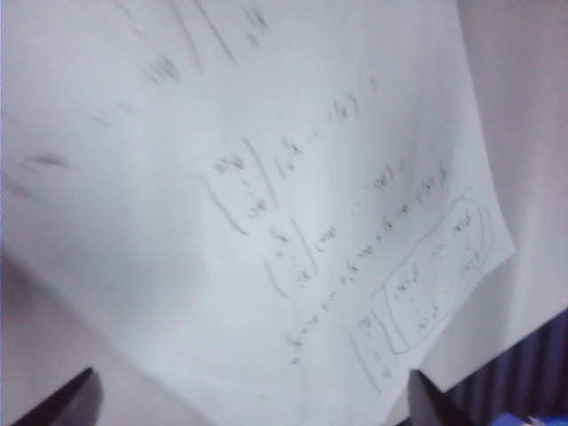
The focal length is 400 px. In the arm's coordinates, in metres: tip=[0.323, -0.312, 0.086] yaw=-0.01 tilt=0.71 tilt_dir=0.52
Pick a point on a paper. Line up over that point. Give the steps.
Paper: pixel (247, 184)
Where the gripper would land: (168, 298)
Error right in the image ≈ 0.030 m
Error up in the image ≈ 0.039 m
Image right, in the arm's axes = (cos(yaw), sin(yaw)) = (cos(-0.01), sin(-0.01)) = (1.000, -0.010)
Image up, in the arm's axes = (-sin(yaw), cos(yaw)) = (0.010, 1.000)
Move = error right · image right + error up · image up = 0.030 · (1.000, -0.010) + 0.039 · (0.010, 1.000) = (0.030, 0.039) m
Target = tip + move = (0.323, -0.312) + (0.030, 0.039) = (0.353, -0.273) m
Length of the move = √(0.030² + 0.039²) = 0.049 m
Already lined up (within 0.02 m)? 0.049 ≥ 0.02, so no
